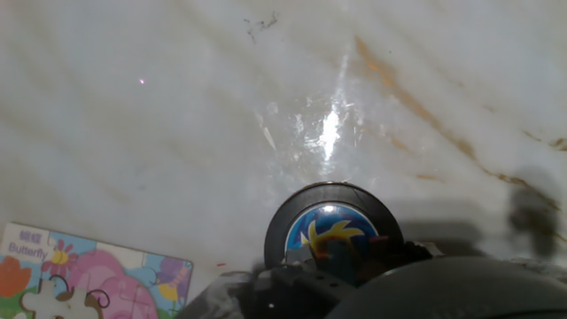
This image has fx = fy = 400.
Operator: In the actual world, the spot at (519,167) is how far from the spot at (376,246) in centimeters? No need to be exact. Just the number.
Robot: 10
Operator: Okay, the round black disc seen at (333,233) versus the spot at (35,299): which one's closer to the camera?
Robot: round black disc seen at (333,233)
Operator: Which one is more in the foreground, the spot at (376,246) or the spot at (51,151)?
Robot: spot at (376,246)
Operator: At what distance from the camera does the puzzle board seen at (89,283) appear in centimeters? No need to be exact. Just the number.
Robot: 24
